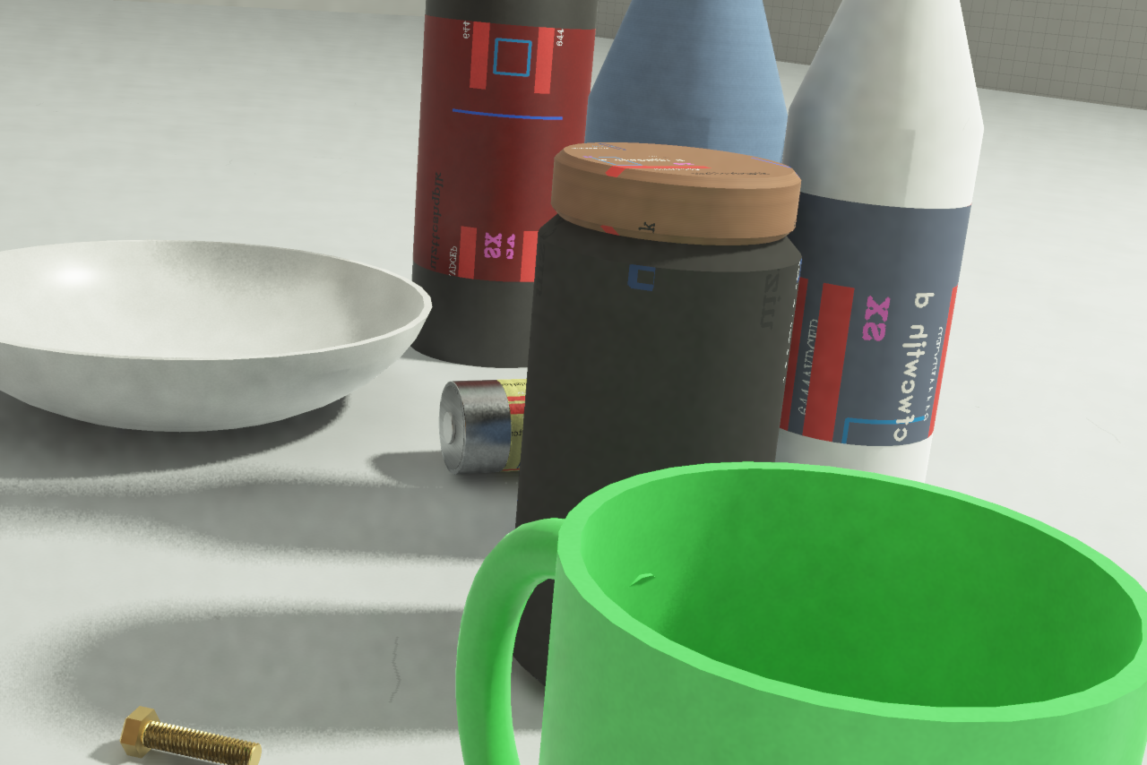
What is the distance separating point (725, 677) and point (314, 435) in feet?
1.25

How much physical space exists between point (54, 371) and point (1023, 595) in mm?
339

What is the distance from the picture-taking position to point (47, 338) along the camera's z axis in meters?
0.56

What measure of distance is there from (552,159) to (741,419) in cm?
30.6

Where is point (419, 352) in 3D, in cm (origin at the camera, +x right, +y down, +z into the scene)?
(-7.1, -1.4, 63.2)

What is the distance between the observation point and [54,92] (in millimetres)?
1498

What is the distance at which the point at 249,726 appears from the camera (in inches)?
12.55

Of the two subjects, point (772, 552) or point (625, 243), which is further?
point (625, 243)

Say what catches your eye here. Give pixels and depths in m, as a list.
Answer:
- bowl (195,321): 0.603 m

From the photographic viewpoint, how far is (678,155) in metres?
0.33

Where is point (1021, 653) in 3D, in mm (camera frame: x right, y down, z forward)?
(67, 41, 206)

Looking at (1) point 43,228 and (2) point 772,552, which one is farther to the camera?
(1) point 43,228

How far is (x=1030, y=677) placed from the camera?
0.20m

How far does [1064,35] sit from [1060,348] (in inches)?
94.66

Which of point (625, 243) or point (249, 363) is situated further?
point (249, 363)

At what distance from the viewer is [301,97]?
166.9 cm

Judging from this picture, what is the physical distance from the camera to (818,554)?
222mm

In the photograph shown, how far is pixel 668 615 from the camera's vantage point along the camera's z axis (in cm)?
21.8
